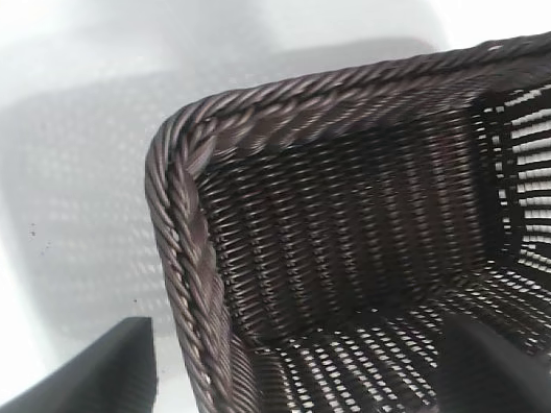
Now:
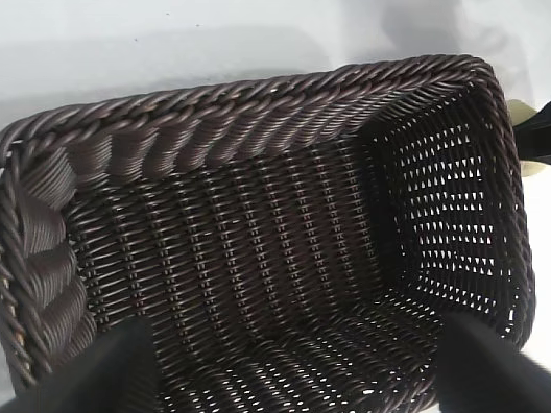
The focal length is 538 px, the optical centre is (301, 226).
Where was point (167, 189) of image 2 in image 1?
[285, 161]
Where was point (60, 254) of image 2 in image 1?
[199, 224]
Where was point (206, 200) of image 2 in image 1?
[320, 173]
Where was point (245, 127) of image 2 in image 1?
[374, 106]
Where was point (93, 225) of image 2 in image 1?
[220, 195]
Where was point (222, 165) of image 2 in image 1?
[335, 138]
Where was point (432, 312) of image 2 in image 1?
[537, 286]
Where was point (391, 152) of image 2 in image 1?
[503, 123]
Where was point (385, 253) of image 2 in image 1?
[488, 226]
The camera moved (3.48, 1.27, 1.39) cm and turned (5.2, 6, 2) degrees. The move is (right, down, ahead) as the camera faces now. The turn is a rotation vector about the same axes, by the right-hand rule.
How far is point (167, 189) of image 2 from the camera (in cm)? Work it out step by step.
Same point in image 1: (285, 161)
Lens distortion: small
With the camera's turn undone = (285, 161) rotated by (-5.2, -6, -2) degrees = (227, 211)
Parallax in x = 227 − 167 = 60 px
Pixels from centre = 227 − 301 = -74 px
Depth = (focal length × move right − pixels from centre × move ahead) ÷ parallax = (538 × 3.48 − (-74) × 1.39) ÷ 60 = (1872.24 − (-102.86)) ÷ 60 = 1975.1 ÷ 60 = 32.9 cm
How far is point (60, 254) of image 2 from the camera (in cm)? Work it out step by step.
Same point in image 1: (199, 224)
Lens distortion: small
With the camera's turn undone = (199, 224) rotated by (-5.2, -6, -2) degrees = (140, 278)
Parallax in x = 140 − 60 = 80 px
Pixels from centre = 140 − 301 = -161 px
Depth = (focal length × move right − pixels from centre × move ahead) ÷ parallax = (538 × 3.48 − (-161) × 1.39) ÷ 80 = (1872.24 − (-223.79)) ÷ 80 = 2096.03 ÷ 80 = 26.2 cm
